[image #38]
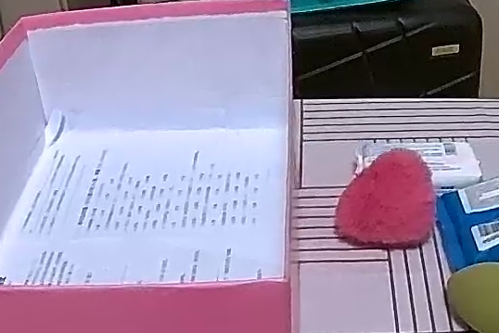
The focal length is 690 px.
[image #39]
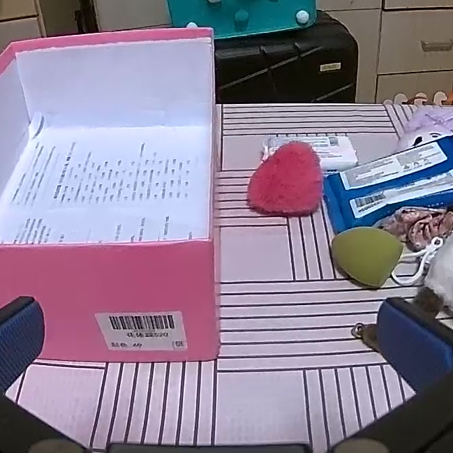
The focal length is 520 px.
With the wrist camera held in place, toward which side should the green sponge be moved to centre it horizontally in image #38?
left
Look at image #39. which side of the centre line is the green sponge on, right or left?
right
